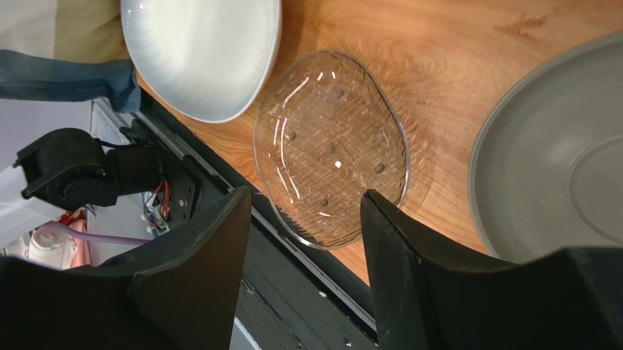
Which direction and how far sideways to align the fingertips with the small grey plate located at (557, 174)? Tell me briefly.
My estimate is 13.4 cm right.

